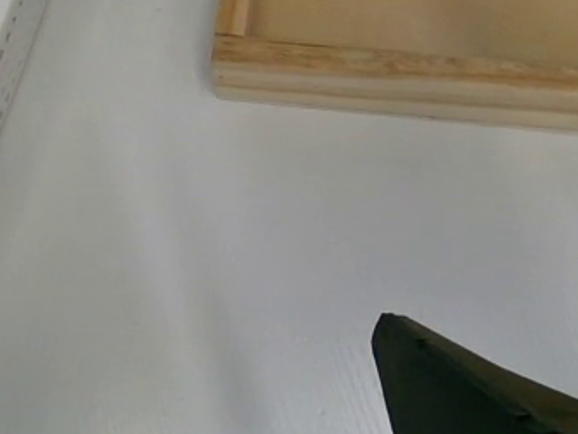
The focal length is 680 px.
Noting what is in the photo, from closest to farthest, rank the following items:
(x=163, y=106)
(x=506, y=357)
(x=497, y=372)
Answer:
1. (x=497, y=372)
2. (x=506, y=357)
3. (x=163, y=106)

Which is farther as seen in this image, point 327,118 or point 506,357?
point 327,118

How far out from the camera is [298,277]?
386 millimetres

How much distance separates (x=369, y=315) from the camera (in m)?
0.382

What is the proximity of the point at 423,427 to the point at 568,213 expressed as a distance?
12.03 inches

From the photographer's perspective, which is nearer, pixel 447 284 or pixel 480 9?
pixel 447 284

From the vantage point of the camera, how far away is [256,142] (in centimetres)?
40.5

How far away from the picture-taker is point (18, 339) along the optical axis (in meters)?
0.373

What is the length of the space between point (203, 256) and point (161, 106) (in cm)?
9.8

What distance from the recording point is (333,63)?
36.4 centimetres

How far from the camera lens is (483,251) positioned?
0.393 metres

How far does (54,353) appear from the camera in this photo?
371 mm

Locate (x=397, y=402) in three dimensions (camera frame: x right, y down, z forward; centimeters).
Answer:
(2.2, 3.8, 14.0)

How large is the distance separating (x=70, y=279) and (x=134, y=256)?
4.0 cm

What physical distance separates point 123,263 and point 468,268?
7.65 inches

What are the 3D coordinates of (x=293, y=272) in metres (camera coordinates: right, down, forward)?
(0.001, 0.032, 0.387)

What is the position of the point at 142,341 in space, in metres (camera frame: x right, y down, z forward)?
(-0.083, 0.071, 0.375)

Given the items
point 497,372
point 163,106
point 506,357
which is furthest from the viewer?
point 163,106

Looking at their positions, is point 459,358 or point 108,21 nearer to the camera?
point 459,358

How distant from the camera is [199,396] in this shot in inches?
14.51

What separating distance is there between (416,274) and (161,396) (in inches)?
6.21

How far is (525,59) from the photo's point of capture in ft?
1.365

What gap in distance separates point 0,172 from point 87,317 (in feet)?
0.352
